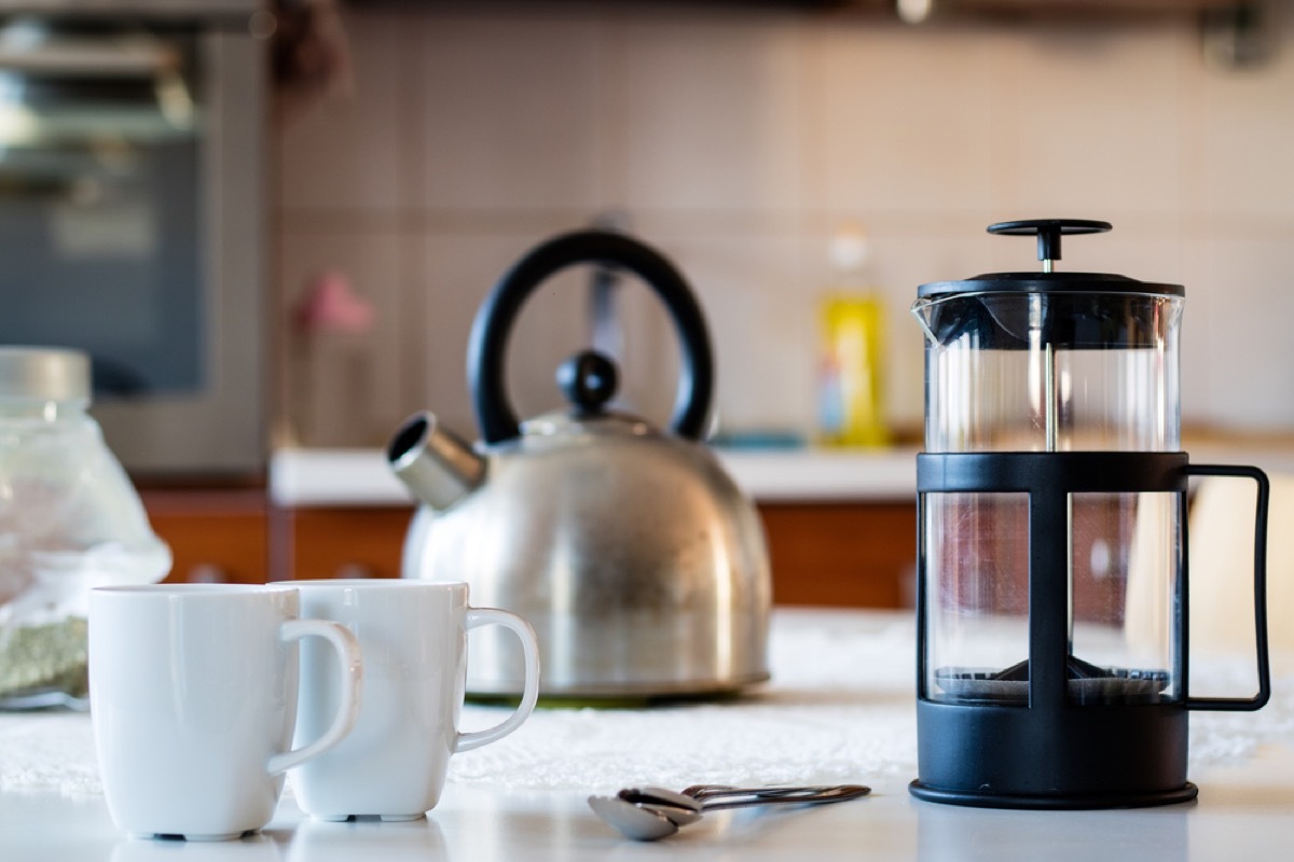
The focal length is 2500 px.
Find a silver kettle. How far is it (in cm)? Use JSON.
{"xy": [593, 513], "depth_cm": 129.9}
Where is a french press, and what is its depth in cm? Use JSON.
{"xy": [1055, 539], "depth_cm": 94.9}
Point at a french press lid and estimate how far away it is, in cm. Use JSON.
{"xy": [1044, 299], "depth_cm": 97.2}
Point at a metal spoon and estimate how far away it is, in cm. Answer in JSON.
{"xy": [692, 803], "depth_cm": 92.3}
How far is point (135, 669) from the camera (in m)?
0.892
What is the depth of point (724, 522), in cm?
132.7
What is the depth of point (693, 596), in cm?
129.8
